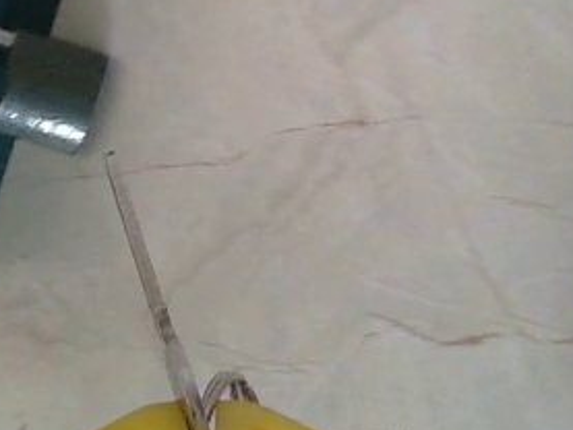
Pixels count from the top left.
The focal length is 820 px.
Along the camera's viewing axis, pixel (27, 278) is 26 centimeters out.
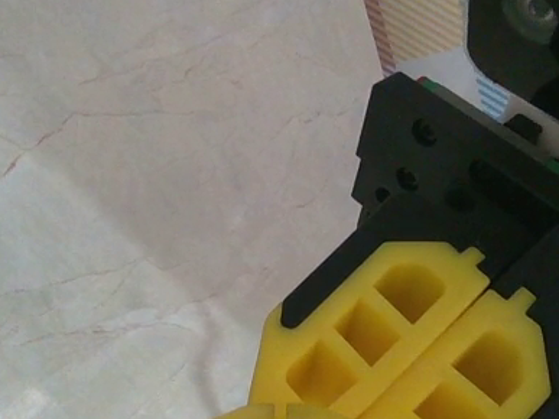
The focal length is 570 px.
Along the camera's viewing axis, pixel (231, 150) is 39 centimeters out.
